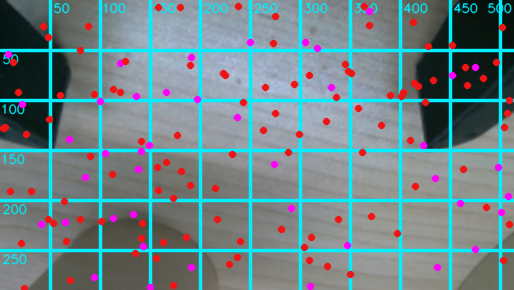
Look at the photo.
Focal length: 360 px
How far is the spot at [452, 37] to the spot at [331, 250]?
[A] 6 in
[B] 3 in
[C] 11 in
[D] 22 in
[B]
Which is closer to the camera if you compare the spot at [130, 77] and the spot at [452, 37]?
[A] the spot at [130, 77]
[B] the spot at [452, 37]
[B]
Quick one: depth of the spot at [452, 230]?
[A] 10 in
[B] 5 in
[B]
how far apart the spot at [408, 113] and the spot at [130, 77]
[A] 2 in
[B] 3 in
[B]
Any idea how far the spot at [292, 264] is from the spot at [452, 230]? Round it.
2 in
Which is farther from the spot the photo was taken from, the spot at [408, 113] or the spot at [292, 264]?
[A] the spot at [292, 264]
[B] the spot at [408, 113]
[A]
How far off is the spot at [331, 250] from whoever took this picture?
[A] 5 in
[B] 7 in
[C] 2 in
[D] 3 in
[A]
